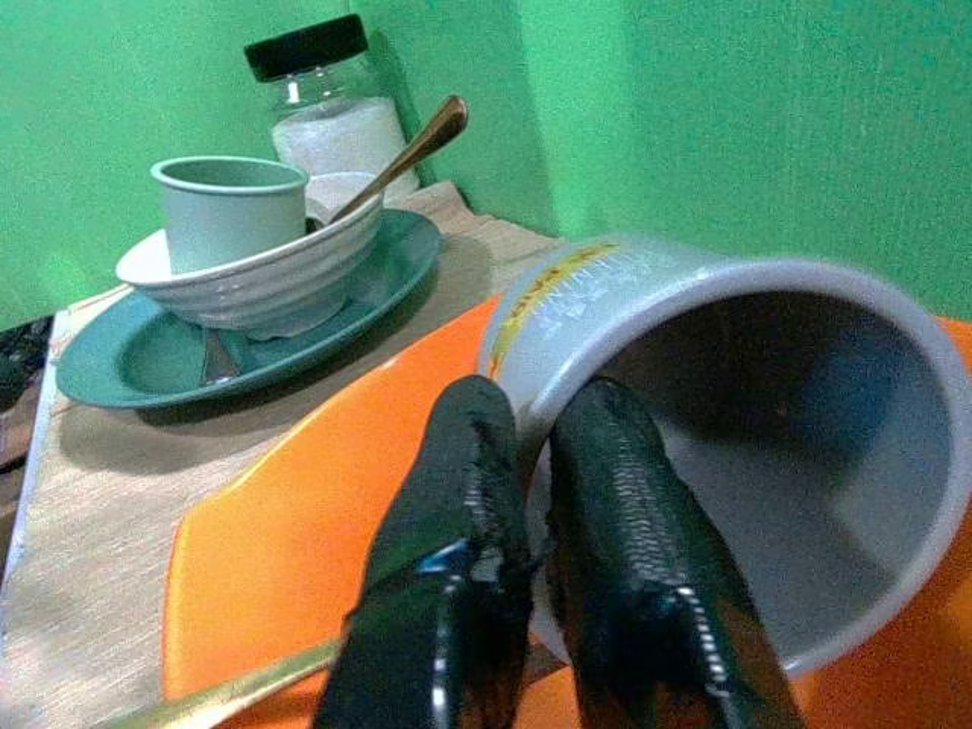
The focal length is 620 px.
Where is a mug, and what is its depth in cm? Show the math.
Location: (234, 208)
Edges: (166, 218), (303, 191)
Apparent size = √((303 − 166)² + (218 − 191)²) = 140 px
Actual size ≈ 7.1 cm
Distance = focal length × actual size ÷ apparent size = 620 × 7.1 ÷ 140 = 31.4 cm
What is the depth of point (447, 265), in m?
0.396
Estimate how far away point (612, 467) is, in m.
0.071
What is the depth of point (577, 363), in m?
0.089
